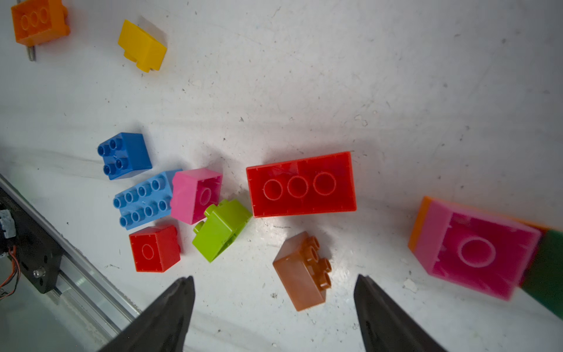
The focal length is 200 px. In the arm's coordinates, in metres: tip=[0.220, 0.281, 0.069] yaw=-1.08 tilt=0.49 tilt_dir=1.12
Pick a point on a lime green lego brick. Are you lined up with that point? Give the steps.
Lime green lego brick: pixel (218, 232)
Going straight down, the gripper lands at: (287, 264)
Gap right in the image ~ -0.046 m
Gap up in the image ~ 0.013 m
Image right, in the arm's axes = (cos(yaw), sin(yaw)) = (cos(-1.08), sin(-1.08)) = (0.471, -0.882)
Image up, in the arm's axes = (-sin(yaw), cos(yaw)) = (0.882, 0.471)
Move = gap right * image right + gap up * image up = -0.046 * (0.471, -0.882) + 0.013 * (0.882, 0.471) = (-0.010, 0.047) m
Target = tip + move = (0.220, 0.281) + (-0.010, 0.047) = (0.210, 0.328) m
Distance to move = sqrt((-0.010)**2 + 0.047**2) = 0.048 m
Lined up (within 0.02 m)? 0.048 >= 0.02, so no
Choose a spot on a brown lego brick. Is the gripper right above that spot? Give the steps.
Brown lego brick: pixel (303, 270)
Going straight down, the gripper lands at: (287, 264)
Gap right in the image ~ 0.010 m
Gap up in the image ~ -0.002 m
Image right, in the arm's axes = (cos(yaw), sin(yaw)) = (cos(-1.08), sin(-1.08)) = (0.471, -0.882)
Image up, in the arm's axes = (-sin(yaw), cos(yaw)) = (0.882, 0.471)
Move = gap right * image right + gap up * image up = 0.010 * (0.471, -0.882) + (-0.002) * (0.882, 0.471) = (0.003, -0.010) m
Target = tip + move = (0.220, 0.281) + (0.003, -0.010) = (0.223, 0.271) m
Distance to move = sqrt(0.003**2 + (-0.010)**2) = 0.010 m
Lined up (within 0.02 m)? 0.010 < 0.02, so yes
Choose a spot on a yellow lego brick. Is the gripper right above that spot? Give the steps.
Yellow lego brick: pixel (145, 52)
Going straight down, the gripper lands at: (287, 264)
Gap right in the image ~ -0.115 m
Gap up in the image ~ 0.135 m
Image right, in the arm's axes = (cos(yaw), sin(yaw)) = (cos(-1.08), sin(-1.08)) = (0.471, -0.882)
Image up, in the arm's axes = (-sin(yaw), cos(yaw)) = (0.882, 0.471)
Move = gap right * image right + gap up * image up = -0.115 * (0.471, -0.882) + 0.135 * (0.882, 0.471) = (0.065, 0.165) m
Target = tip + move = (0.220, 0.281) + (0.065, 0.165) = (0.285, 0.446) m
Distance to move = sqrt(0.065**2 + 0.165**2) = 0.177 m
Lined up (within 0.02 m)? 0.177 >= 0.02, so no
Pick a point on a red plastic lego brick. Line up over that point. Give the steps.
Red plastic lego brick: pixel (305, 186)
Going straight down, the gripper lands at: (287, 264)
Gap right in the image ~ 0.009 m
Gap up in the image ~ 0.043 m
Image right, in the arm's axes = (cos(yaw), sin(yaw)) = (cos(-1.08), sin(-1.08)) = (0.471, -0.882)
Image up, in the arm's axes = (-sin(yaw), cos(yaw)) = (0.882, 0.471)
Move = gap right * image right + gap up * image up = 0.009 * (0.471, -0.882) + 0.043 * (0.882, 0.471) = (0.042, 0.012) m
Target = tip + move = (0.220, 0.281) + (0.042, 0.012) = (0.262, 0.293) m
Distance to move = sqrt(0.042**2 + 0.012**2) = 0.044 m
Lined up already (within 0.02 m)? 0.044 >= 0.02, so no
